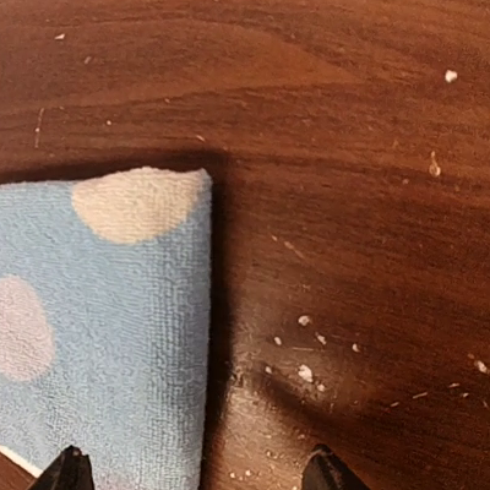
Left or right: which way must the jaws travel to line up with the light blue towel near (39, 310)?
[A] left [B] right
[A]
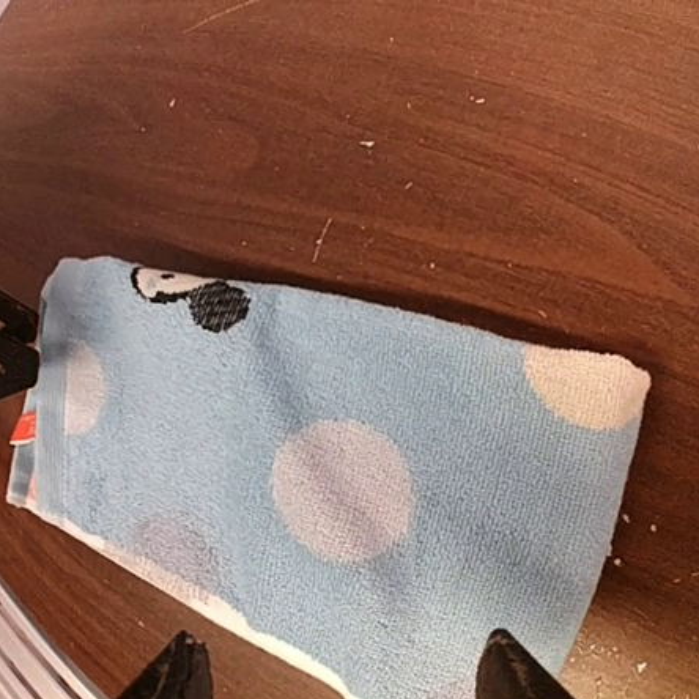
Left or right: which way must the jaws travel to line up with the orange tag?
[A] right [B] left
[B]
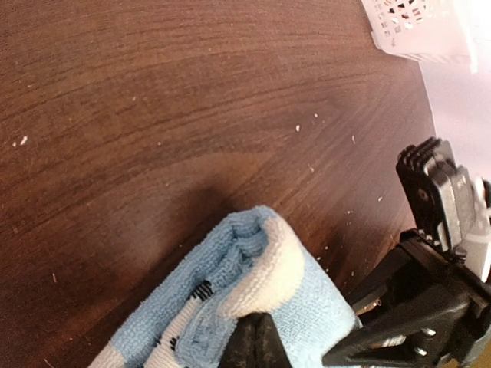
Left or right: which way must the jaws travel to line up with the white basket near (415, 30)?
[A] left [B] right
[B]
